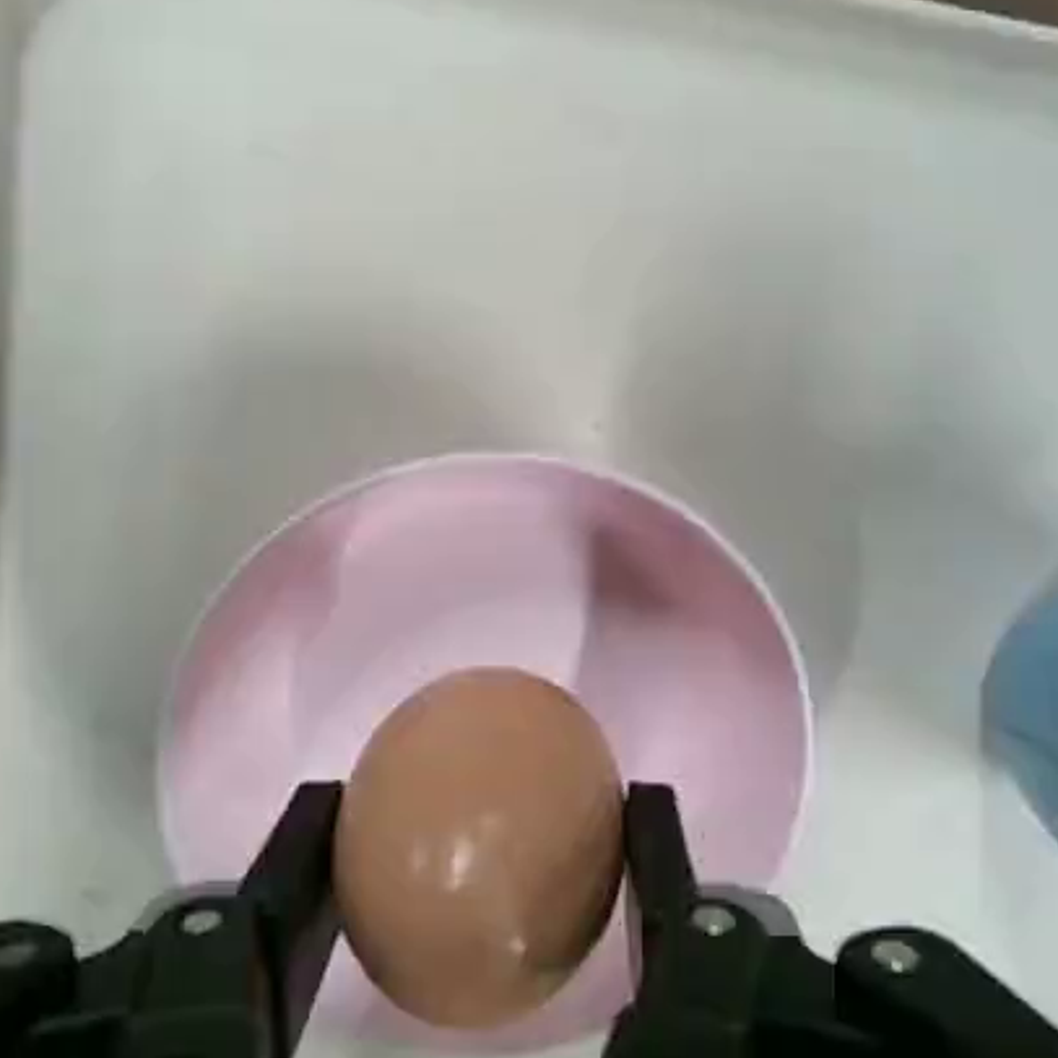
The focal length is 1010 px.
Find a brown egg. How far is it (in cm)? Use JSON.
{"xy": [482, 846], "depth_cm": 12.9}
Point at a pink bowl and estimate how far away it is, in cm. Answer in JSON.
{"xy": [464, 562], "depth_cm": 21.9}
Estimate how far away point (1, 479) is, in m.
0.207
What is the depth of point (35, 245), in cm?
19.9
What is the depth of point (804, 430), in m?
0.226
